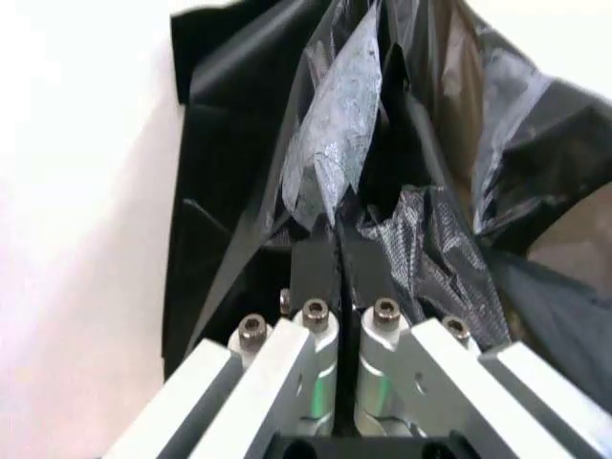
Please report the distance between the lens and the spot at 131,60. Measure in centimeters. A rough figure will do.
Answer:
23
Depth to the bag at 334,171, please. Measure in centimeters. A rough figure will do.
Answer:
14
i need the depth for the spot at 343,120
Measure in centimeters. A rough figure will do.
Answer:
15
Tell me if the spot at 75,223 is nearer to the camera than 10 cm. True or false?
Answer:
false
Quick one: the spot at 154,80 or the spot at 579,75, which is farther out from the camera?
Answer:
spot at 579,75
